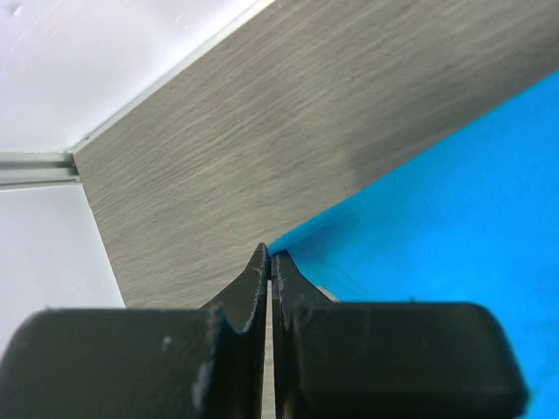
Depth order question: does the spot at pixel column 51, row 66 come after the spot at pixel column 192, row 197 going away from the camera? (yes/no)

No

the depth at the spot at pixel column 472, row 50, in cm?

18 cm

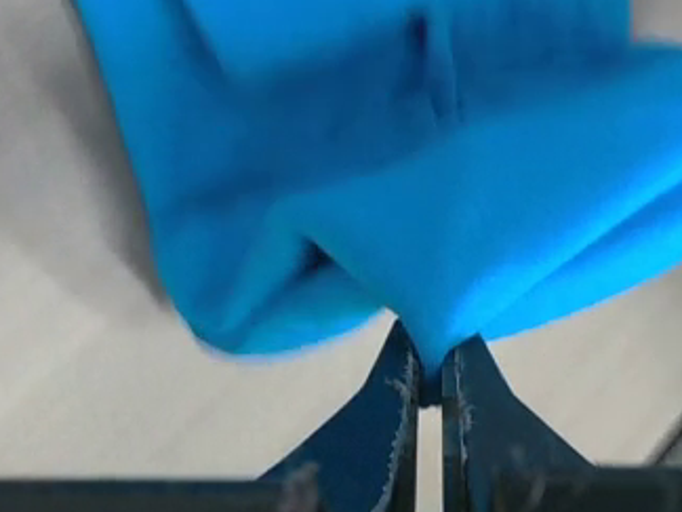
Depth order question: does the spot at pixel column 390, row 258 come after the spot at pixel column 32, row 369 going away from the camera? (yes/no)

No

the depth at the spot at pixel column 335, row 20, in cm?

26 cm

